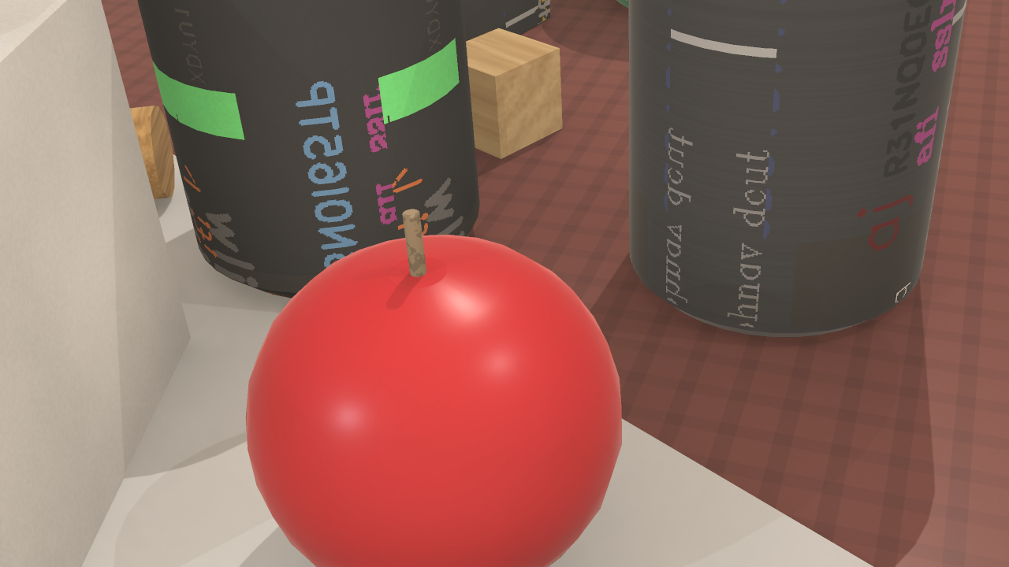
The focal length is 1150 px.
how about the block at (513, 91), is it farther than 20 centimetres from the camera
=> yep
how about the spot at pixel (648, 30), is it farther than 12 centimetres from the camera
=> yep
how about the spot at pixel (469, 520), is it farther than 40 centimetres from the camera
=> nope
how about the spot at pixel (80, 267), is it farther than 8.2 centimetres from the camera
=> yep
